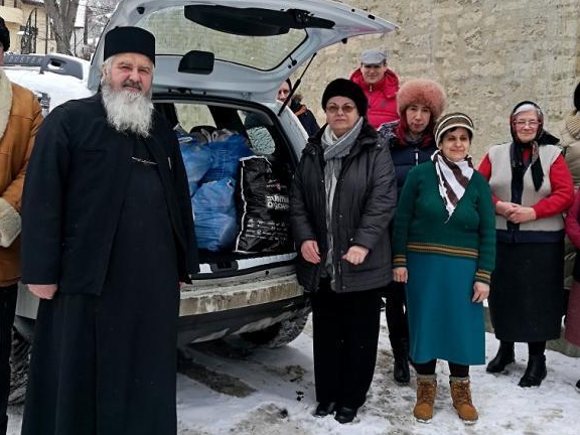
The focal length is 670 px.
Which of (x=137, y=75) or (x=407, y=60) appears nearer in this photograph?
(x=137, y=75)

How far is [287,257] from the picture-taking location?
3.60m

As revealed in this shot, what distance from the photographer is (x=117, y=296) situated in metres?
2.55

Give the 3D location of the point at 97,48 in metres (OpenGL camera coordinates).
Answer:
(-0.82, 0.72, -2.89)

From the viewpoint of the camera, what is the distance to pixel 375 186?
11.1 ft

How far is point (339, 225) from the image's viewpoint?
3.40 metres

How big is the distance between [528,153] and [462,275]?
92 centimetres

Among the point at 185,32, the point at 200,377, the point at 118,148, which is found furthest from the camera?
the point at 200,377

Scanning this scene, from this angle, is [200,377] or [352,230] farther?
[200,377]

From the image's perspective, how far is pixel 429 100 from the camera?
383 centimetres

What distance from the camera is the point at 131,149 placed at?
8.57 feet

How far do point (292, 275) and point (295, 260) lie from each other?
0.10 meters

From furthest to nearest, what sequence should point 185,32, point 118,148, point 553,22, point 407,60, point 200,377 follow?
point 407,60 → point 553,22 → point 200,377 → point 185,32 → point 118,148

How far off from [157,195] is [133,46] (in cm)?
59

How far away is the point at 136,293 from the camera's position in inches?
102

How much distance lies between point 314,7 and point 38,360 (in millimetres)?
1967

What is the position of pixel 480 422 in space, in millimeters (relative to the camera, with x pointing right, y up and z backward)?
(1022, -1097, -3559)

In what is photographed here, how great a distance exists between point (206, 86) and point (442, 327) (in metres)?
1.86

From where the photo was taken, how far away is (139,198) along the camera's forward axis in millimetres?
2590

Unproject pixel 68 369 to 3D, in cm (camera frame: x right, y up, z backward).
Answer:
(-82, -56, -250)

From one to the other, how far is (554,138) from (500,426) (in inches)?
66.0

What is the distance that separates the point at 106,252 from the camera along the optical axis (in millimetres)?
2507
